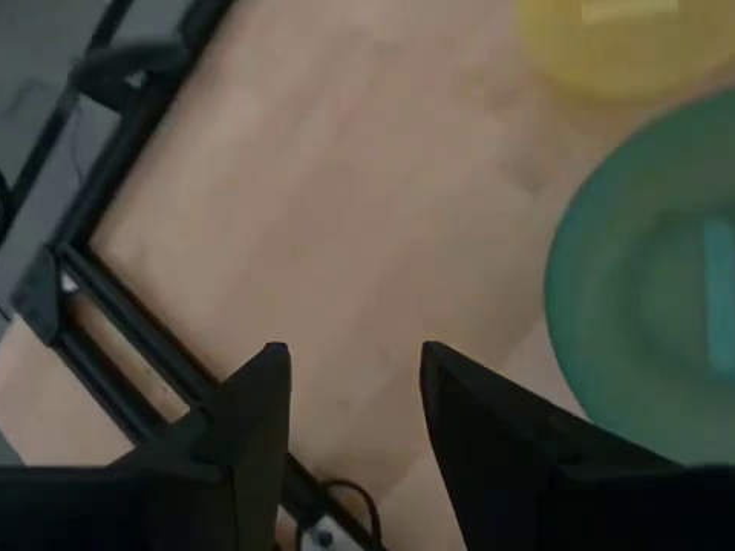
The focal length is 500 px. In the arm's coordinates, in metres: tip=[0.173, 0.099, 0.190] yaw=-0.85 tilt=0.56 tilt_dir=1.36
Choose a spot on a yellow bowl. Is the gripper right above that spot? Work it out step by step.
Yellow bowl: at (620, 48)
Going straight down, the gripper lands at: (453, 340)
Error right in the image ≈ 0.095 m
Error up in the image ≈ 0.160 m
Image right, in the arm's axes = (cos(yaw), sin(yaw)) = (cos(-0.85), sin(-0.85)) = (0.660, -0.751)
Image up, in the arm's axes = (-sin(yaw), cos(yaw)) = (0.751, 0.660)
Move = error right × image right + error up × image up = 0.095 × (0.660, -0.751) + 0.160 × (0.751, 0.660) = (0.183, 0.034) m
Goal = tip + move = (0.173, 0.099) + (0.183, 0.034) = (0.356, 0.133) m
Distance to move = √(0.183² + 0.034²) = 0.186 m
Lined up (within 0.02 m)? 0.186 ≥ 0.02, so no
